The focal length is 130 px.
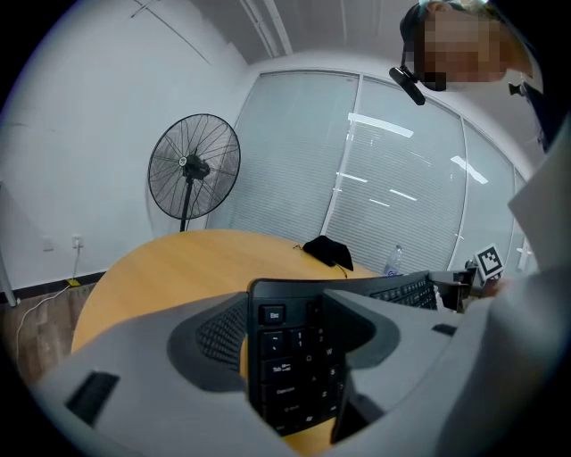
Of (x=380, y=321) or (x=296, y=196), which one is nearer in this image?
(x=380, y=321)

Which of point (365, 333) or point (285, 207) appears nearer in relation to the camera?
point (365, 333)

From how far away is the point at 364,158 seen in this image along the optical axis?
72.7cm

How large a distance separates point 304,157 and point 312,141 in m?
0.13

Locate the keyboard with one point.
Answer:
(287,361)

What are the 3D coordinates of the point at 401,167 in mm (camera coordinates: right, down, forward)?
(740, -402, 660)

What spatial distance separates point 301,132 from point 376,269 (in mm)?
1046

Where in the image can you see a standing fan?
(193, 167)

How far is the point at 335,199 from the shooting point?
31.48 inches

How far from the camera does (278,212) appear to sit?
90.7 centimetres

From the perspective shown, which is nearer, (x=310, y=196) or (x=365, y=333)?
(x=365, y=333)

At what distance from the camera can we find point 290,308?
88mm

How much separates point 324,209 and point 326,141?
462mm

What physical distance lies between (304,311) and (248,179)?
3.282 ft

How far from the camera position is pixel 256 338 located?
0.238ft

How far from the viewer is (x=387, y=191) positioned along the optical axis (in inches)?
27.65

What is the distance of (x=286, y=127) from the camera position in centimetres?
83.8

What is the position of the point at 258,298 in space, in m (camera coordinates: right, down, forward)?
(-0.018, 0.047, 0.085)

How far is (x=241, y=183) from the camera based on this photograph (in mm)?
959
